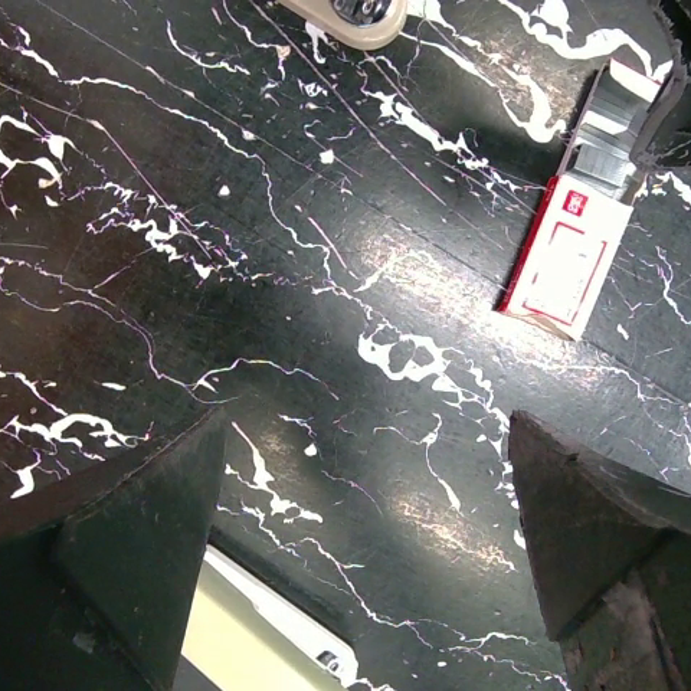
The stapler: still ahead of the fingertips after they advance 300mm in the direction they face? (yes/no)
Answer:
No
